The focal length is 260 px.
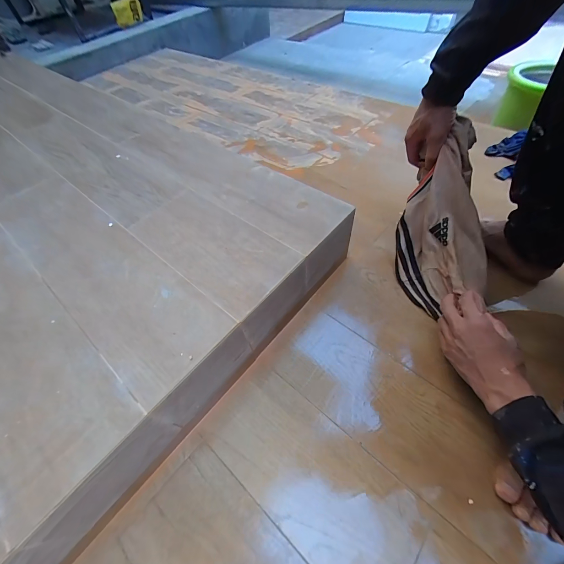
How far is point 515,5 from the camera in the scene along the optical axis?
1.072 feet

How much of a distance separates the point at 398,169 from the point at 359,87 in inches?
39.55

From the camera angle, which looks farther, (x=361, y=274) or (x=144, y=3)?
(x=144, y=3)

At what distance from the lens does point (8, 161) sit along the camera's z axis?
64.9 centimetres

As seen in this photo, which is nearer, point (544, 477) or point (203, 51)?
point (544, 477)

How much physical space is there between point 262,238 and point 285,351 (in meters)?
0.210

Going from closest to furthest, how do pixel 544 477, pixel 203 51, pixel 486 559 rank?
pixel 544 477 < pixel 486 559 < pixel 203 51

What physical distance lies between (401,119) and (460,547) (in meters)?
1.145

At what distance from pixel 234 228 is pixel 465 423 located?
19.14 inches

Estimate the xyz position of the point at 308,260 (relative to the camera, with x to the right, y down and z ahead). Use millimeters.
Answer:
(44, -35, 431)

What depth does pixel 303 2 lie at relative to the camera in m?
1.312

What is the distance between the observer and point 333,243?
494 millimetres

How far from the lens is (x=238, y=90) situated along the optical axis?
1.209m

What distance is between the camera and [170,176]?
1.897 ft

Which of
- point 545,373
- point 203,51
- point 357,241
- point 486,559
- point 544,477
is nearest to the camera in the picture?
point 544,477

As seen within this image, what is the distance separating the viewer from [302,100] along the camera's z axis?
3.653 feet

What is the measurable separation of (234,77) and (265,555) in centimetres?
165.6

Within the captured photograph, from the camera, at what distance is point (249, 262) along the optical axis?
1.394ft

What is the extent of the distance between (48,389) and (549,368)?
0.737 meters

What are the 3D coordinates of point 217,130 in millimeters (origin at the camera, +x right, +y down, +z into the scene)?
(-246, -577, 998)

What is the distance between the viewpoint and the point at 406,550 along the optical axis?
328mm

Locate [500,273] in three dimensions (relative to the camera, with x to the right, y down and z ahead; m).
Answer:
(0.474, -0.017, 0.569)
